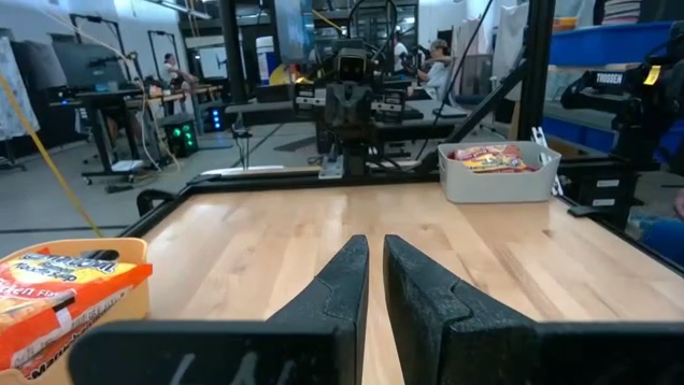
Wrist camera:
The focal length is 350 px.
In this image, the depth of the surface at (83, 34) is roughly 3.93m.
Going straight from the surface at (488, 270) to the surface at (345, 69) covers 0.37m.
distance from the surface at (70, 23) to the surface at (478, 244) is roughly 5.32m
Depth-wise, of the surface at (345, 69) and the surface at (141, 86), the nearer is the surface at (345, 69).
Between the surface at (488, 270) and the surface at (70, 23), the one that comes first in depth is the surface at (488, 270).
